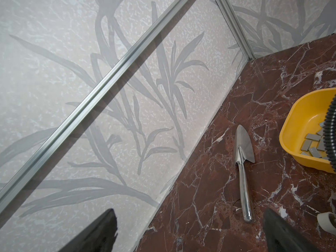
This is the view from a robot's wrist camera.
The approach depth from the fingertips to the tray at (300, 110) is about 10.8 inches.
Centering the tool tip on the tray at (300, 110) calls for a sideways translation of 10.6 inches to the right.
